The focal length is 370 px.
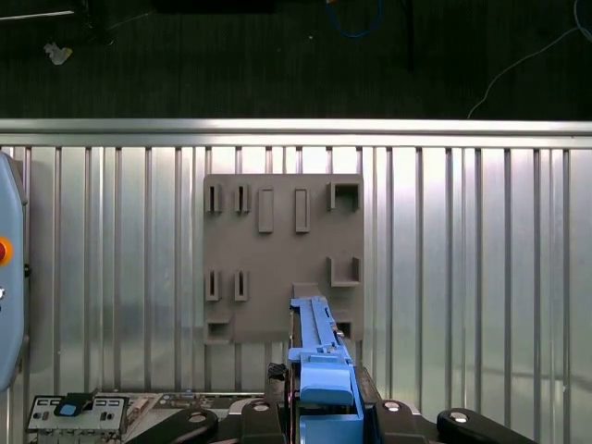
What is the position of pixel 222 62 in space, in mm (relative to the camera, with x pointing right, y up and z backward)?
(-260, 577, -1279)

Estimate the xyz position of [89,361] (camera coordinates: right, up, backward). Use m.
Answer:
(-0.272, -0.177, -0.476)

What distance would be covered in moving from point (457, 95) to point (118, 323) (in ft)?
4.235

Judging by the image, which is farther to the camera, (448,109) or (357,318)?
(448,109)

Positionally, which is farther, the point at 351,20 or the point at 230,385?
the point at 351,20

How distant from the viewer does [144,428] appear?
1.248 ft

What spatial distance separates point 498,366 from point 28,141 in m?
0.691

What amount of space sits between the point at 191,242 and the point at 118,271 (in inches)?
4.02

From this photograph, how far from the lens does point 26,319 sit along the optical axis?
44.4cm

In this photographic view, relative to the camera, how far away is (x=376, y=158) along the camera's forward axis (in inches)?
19.01

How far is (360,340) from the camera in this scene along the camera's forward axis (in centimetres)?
48.3

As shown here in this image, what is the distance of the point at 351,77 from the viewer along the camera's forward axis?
128.5cm

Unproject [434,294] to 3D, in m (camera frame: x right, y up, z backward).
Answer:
(0.183, -0.090, -0.484)

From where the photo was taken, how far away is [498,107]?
1.295 meters

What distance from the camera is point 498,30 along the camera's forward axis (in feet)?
4.259

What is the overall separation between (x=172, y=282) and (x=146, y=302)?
0.140 feet

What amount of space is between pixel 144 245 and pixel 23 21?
1.211m

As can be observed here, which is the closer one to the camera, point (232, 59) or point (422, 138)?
point (422, 138)

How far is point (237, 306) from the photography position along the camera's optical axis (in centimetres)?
47.0

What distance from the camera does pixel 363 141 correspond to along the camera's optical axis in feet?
1.579

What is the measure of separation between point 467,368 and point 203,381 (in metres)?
0.352
